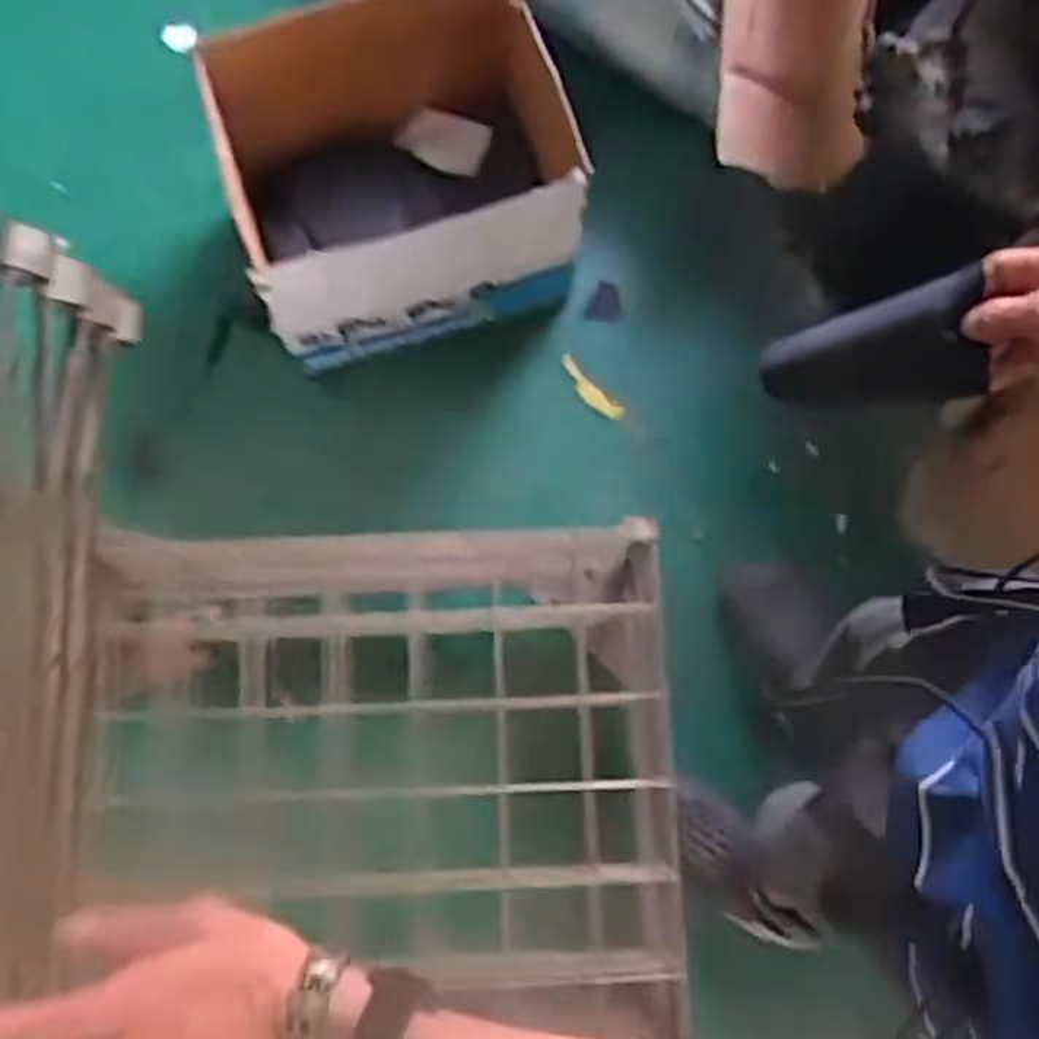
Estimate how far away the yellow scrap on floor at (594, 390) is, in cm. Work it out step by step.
Edges: (561, 360), (622, 419)
Actual size ~ 12.9 cm
Size in the image = sqrt((622 - 561)**2 + (419 - 360)**2) = 85 px
Focal length ~ 1010 px
Depth = focal length * actual size / size in the image = 1010 * 12.9 / 85 = 153.3 cm
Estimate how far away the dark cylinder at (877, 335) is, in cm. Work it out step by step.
Edges: (761, 383), (982, 298)
Actual size ~ 17.0 cm
Size in the image = sqrt((982 - 761)**2 + (383 - 298)**2) = 237 px
Depth = focal length * actual size / size in the image = 1010 * 17.0 / 237 = 72.4 cm
